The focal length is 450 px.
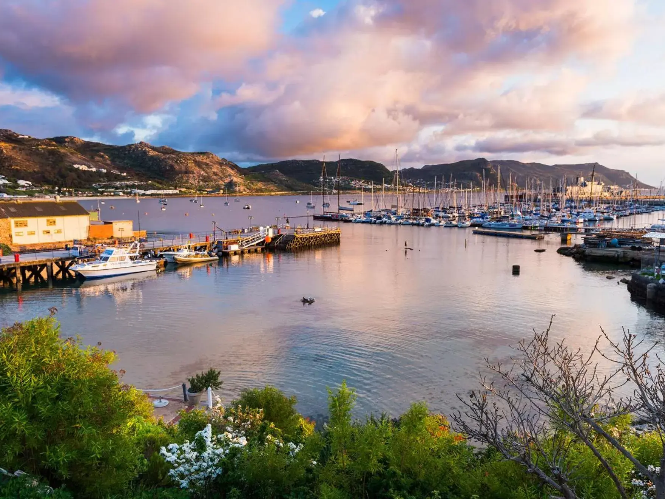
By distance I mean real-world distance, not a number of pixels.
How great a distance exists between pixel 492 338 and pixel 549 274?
28.0 meters

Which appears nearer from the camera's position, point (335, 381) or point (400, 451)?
point (400, 451)

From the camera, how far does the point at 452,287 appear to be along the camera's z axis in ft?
152

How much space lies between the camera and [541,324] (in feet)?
109

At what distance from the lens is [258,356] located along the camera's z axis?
25.8 m

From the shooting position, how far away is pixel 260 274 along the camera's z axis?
53204mm

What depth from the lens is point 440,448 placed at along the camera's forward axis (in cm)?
1058

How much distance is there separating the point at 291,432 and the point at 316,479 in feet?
14.8

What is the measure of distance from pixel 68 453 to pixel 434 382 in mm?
18276

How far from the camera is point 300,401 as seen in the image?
2035 centimetres

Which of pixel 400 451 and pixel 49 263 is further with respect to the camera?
pixel 49 263

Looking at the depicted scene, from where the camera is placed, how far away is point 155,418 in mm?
14849

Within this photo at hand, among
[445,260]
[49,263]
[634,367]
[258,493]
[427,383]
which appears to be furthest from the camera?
[445,260]

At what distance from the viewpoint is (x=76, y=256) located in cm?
5190

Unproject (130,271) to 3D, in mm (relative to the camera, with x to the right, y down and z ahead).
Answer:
(-23036, 2553, 50976)

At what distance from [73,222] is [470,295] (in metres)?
50.2

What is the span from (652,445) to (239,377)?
17.2 m

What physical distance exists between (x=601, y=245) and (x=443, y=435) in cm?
6601

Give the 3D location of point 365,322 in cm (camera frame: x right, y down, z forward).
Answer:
(241, 533, 3329)

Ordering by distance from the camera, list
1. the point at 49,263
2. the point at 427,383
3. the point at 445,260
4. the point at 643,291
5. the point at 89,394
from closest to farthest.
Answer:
the point at 89,394 → the point at 427,383 → the point at 643,291 → the point at 49,263 → the point at 445,260

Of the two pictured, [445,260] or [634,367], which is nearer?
[634,367]

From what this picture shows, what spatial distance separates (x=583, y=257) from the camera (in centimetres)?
6584

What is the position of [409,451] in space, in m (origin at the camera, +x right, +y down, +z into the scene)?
(1.62, 4.28, 9.69)
